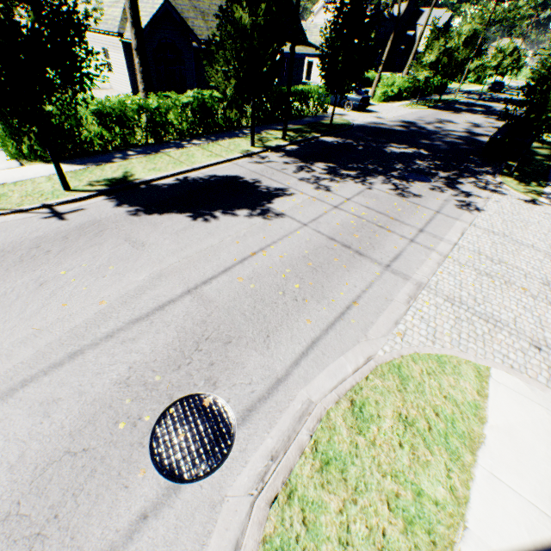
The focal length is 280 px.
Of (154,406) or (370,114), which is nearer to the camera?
(154,406)

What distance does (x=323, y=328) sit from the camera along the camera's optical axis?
214 inches

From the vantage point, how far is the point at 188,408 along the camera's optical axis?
13.4 feet

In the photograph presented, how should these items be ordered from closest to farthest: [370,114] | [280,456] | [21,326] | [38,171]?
1. [280,456]
2. [21,326]
3. [38,171]
4. [370,114]

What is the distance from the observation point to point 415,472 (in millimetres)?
3648

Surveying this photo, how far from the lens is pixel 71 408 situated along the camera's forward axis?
3.93m

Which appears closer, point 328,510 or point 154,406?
point 328,510

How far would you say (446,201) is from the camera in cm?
1070

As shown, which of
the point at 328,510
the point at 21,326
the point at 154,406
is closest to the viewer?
the point at 328,510

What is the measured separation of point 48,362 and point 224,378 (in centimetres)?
280

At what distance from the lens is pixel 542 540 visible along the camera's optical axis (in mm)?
3242

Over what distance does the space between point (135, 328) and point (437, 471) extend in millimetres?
5194

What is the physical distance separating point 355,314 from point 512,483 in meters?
3.23

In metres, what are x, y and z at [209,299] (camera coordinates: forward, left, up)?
(5.77, 1.38, -0.50)

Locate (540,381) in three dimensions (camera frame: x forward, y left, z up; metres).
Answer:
(4.94, -4.75, -1.91)

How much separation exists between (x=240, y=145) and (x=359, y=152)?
6222 mm

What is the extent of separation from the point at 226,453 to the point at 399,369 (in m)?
3.10

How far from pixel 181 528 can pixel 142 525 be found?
0.43 m

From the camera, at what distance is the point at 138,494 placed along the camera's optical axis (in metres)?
3.28

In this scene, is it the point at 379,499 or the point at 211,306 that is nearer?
the point at 379,499

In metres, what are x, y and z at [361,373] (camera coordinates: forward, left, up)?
(4.67, -1.45, -1.66)

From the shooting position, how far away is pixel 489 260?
25.3 ft

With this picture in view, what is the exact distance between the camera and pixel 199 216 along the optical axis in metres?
8.22
